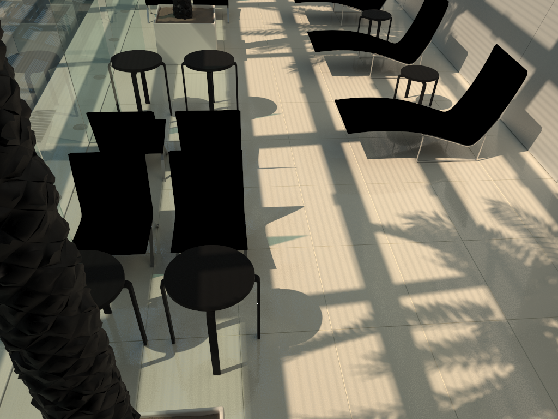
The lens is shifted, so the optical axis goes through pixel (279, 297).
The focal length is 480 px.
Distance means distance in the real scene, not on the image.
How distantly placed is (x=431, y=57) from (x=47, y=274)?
9.54 metres

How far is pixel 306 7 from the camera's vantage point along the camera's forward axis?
10.6 meters

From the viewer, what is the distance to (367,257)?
16.1 feet

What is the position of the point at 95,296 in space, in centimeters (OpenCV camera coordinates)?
(-131, -1, 338)

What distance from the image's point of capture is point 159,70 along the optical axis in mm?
8027

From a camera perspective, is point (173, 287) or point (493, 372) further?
point (493, 372)

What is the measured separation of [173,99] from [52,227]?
6.97 meters

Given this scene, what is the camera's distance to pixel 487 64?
6238mm

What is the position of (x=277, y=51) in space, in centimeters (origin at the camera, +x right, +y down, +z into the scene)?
(-4, -457, 879)

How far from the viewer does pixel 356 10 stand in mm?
10630

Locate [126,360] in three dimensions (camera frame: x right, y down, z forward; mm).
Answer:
(-1264, 521, 3942)

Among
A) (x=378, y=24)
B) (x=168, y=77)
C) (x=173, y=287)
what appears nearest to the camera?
(x=173, y=287)

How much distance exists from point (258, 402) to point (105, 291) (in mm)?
1418

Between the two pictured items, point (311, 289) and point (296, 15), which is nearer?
point (311, 289)

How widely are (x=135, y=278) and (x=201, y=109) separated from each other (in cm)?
360

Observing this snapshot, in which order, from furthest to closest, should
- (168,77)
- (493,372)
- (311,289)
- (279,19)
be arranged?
1. (279,19)
2. (168,77)
3. (311,289)
4. (493,372)

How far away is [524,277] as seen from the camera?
189 inches

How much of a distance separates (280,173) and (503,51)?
10.4ft

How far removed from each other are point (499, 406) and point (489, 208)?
2.75 meters

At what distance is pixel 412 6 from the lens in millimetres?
10350

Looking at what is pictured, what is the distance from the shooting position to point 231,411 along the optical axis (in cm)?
365

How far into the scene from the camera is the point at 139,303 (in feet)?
14.4

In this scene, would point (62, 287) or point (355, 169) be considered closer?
point (62, 287)
